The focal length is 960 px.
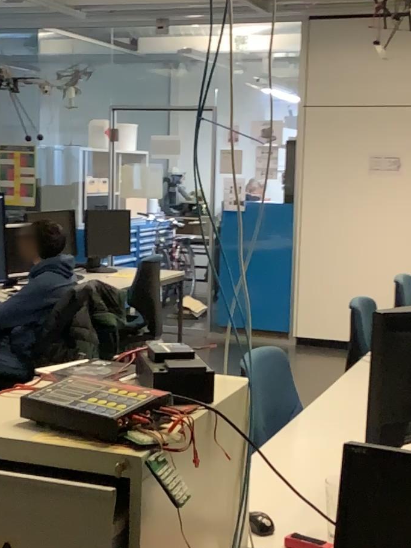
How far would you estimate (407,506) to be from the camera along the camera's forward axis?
1358 millimetres

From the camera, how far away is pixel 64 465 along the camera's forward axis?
152 cm

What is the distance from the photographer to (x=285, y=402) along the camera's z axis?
3.26 m

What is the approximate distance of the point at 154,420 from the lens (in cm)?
166

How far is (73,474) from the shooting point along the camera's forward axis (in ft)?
4.97

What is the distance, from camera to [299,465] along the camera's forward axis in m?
2.61
